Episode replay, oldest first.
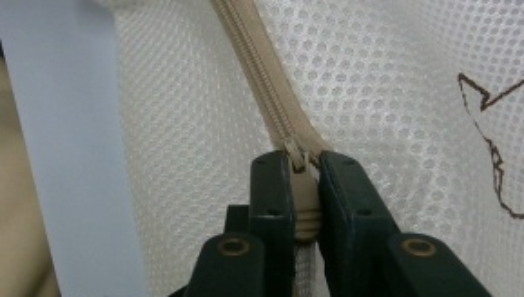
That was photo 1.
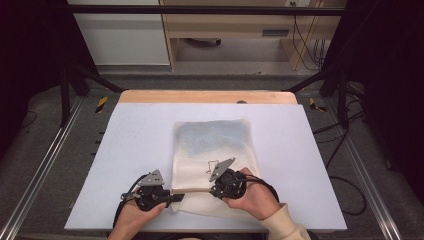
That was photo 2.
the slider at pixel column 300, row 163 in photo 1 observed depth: 3.8in
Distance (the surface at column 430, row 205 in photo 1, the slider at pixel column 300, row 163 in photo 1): 1.3in
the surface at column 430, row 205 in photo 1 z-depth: 3.8in
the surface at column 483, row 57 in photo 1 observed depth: 6.3in
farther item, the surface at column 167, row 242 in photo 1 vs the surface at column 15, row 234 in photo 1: the surface at column 15, row 234 in photo 1
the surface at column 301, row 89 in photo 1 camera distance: 3.9in
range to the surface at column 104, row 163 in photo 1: 6.9in
